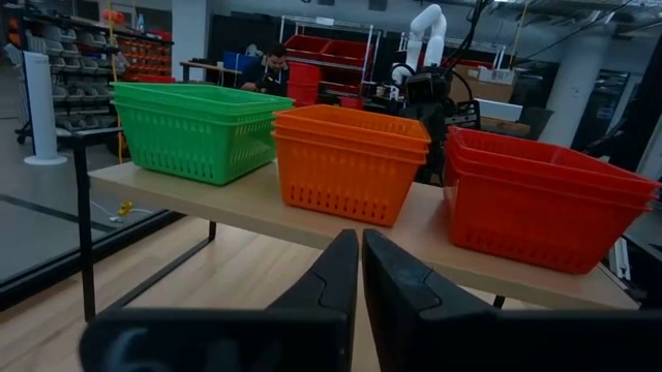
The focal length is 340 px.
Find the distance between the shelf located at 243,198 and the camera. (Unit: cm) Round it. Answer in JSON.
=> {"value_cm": 27}
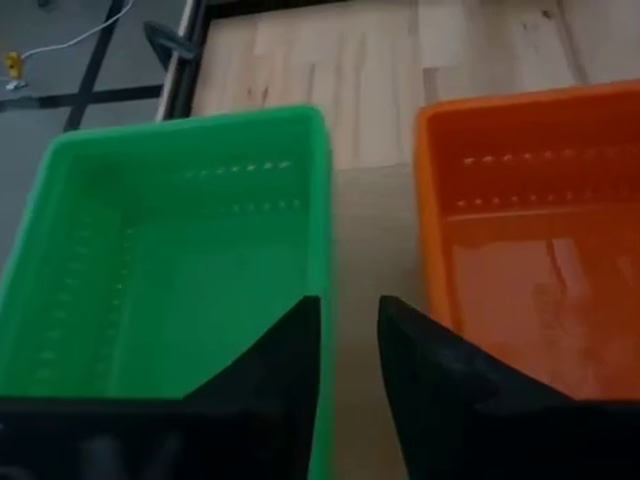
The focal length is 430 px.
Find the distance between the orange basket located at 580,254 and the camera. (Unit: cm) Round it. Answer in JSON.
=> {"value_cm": 18}
